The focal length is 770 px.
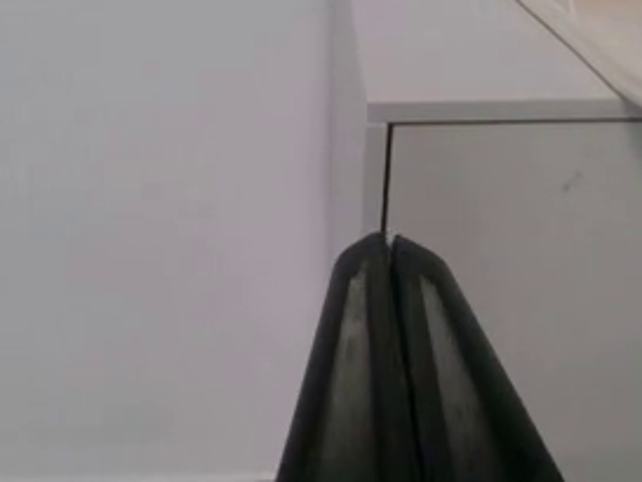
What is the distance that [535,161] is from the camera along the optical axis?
1.061ft

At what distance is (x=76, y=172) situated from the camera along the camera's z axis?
2.003ft

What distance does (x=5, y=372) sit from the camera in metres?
0.731

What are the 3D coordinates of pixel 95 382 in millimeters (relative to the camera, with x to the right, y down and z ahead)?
(-220, 138, 746)

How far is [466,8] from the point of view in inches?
14.38

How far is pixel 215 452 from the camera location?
82.3cm

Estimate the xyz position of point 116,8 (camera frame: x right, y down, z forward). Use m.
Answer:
(-0.141, -0.161, 0.544)

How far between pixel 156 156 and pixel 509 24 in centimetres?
33.2

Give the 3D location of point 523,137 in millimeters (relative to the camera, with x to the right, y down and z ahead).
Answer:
(83, -42, 316)

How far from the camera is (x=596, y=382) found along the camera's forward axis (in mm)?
425

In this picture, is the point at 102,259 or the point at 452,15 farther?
the point at 102,259

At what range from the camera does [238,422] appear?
79.2 cm

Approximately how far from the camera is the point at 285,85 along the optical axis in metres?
0.574

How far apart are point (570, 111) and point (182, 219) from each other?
39.4 centimetres

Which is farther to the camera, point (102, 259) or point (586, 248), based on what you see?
point (102, 259)

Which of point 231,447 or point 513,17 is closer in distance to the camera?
point 513,17

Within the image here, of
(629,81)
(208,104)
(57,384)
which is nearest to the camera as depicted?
(629,81)

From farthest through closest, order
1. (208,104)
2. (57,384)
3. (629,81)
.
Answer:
(57,384), (208,104), (629,81)

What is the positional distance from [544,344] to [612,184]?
102 mm

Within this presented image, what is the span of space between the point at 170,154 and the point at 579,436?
0.362 metres

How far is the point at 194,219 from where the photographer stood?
0.638 metres

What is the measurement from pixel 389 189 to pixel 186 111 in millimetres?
300

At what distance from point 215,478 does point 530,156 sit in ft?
2.102
